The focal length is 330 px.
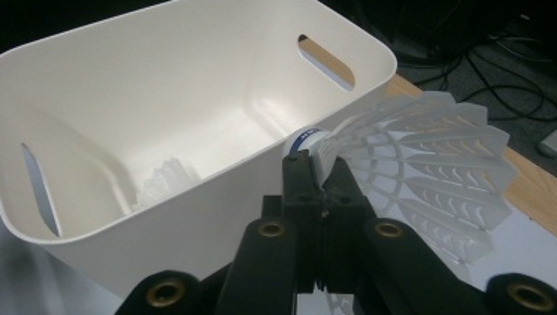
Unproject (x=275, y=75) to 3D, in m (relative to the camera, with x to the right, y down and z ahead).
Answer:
(-0.003, -0.093, 0.369)

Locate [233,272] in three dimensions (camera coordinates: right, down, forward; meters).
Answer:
(-0.008, 0.022, 0.061)

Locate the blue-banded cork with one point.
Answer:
(306, 141)

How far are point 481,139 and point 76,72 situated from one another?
0.292 m

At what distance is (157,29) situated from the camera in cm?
28.5

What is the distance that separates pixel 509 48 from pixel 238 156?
69.98 inches

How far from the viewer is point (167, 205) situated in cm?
16.1

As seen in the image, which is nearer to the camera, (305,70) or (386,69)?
(386,69)

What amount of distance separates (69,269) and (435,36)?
1499 millimetres

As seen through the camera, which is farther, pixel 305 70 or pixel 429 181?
pixel 305 70

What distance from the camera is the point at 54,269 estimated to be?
0.281 m

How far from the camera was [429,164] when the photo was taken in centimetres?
16.4

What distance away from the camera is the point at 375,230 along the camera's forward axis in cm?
7.2

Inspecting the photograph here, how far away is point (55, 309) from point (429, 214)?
0.292 meters

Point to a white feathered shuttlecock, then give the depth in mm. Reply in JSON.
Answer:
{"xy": [418, 167], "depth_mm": 166}

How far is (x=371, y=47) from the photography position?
0.835ft

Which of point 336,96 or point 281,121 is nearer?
point 336,96

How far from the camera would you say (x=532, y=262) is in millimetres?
291

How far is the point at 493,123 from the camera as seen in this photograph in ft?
4.198
